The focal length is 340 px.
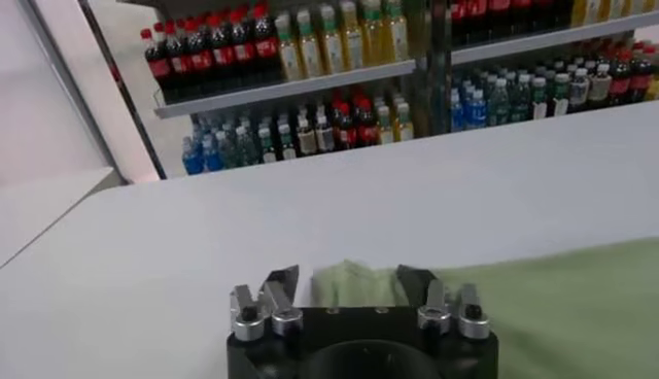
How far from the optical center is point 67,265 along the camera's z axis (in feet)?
0.94

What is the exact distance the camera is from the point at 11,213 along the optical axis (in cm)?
38.2

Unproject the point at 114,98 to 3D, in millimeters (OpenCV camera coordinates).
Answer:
(-1038, -450, 1597)

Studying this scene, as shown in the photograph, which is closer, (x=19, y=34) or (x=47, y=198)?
(x=47, y=198)

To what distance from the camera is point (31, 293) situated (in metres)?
0.26

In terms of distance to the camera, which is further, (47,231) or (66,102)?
(66,102)

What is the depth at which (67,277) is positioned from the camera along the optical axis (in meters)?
0.27

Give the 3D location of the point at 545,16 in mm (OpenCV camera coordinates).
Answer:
(606, -500, 953)

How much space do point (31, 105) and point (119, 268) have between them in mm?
1692

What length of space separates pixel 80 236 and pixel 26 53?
64.44 inches

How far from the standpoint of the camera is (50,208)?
14.82 inches

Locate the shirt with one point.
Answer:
[536,298]

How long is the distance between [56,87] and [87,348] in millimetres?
1781

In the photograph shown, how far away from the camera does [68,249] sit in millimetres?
304

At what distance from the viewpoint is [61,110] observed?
5.007ft

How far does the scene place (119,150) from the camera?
1.70m

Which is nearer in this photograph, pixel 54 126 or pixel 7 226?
pixel 7 226

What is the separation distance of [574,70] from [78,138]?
202.4 centimetres
